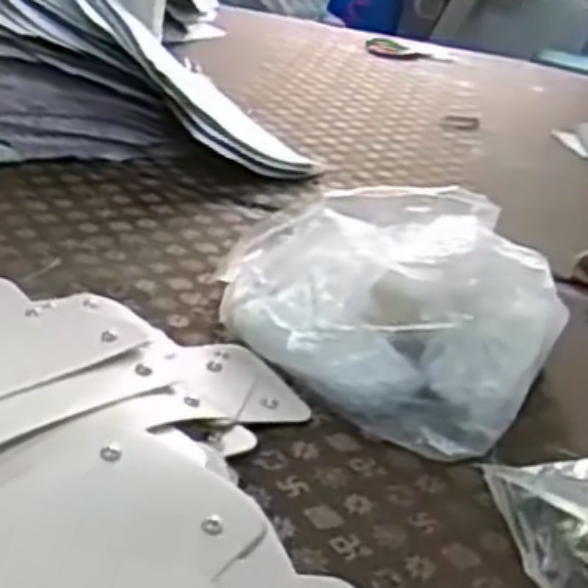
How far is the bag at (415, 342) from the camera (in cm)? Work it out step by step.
Endpoints: (246, 233), (510, 426)
True size ≈ 28.7 cm
Size in the image = sqrt((510 - 246)^2 + (426 - 233)^2) = 327 px
Focal length ≈ 1000 px
Distance = focal length * true size / size in the image = 1000 * 28.7 / 327 = 87.8 cm
